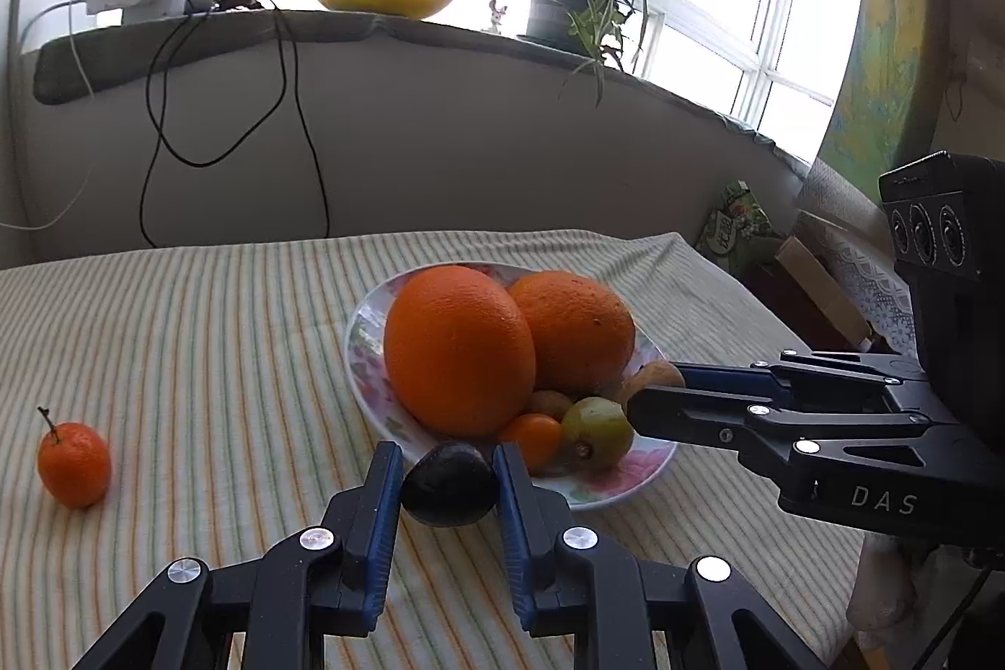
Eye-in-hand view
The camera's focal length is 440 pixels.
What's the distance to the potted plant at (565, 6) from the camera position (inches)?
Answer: 18.1 inches, roughly.
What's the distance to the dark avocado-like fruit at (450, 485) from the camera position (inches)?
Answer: 4.1 inches, roughly.
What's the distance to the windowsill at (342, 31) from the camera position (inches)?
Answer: 15.6 inches, roughly.
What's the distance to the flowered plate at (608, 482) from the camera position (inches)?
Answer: 6.7 inches, roughly.
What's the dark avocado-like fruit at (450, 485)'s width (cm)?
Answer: Probably around 2.4 centimeters.
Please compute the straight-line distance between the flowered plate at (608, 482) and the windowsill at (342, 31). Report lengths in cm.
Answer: Straight line: 49.8 centimeters.
